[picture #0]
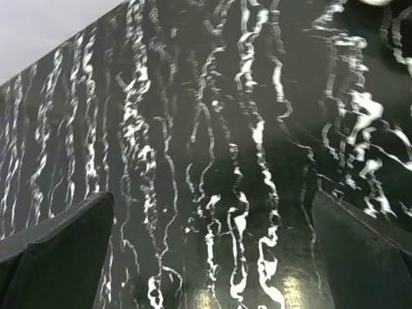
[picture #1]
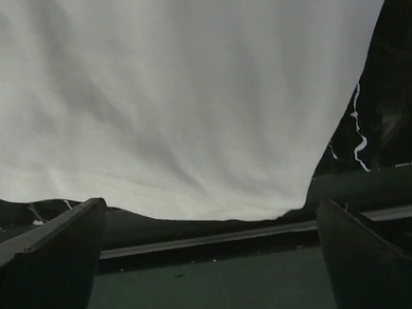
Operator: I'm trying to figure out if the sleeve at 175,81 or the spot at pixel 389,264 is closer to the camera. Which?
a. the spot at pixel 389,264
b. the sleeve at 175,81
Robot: a
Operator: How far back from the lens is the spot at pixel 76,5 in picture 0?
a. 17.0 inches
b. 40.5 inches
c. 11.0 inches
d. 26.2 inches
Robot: d
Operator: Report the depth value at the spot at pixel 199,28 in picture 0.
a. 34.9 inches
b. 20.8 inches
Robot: b
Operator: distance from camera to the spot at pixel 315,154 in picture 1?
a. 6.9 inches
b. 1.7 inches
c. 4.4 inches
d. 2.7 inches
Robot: a
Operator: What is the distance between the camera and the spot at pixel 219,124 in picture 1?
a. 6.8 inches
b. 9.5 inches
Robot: a
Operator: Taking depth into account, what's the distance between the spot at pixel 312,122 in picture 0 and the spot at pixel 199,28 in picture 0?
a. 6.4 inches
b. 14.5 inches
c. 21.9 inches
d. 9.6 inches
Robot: d
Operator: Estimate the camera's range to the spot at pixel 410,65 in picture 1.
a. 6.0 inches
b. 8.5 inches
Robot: a
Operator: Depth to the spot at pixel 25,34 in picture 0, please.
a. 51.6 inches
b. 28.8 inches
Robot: b
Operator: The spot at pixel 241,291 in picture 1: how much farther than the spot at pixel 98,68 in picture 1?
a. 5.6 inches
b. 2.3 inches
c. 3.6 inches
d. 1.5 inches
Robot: b
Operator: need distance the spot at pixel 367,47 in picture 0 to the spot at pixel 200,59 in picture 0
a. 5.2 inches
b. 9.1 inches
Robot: b
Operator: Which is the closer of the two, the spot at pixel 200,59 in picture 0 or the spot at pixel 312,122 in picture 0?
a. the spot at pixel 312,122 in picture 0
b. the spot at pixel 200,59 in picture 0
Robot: a
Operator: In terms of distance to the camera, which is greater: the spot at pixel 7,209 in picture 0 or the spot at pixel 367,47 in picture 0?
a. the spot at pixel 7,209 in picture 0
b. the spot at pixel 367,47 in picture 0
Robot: a
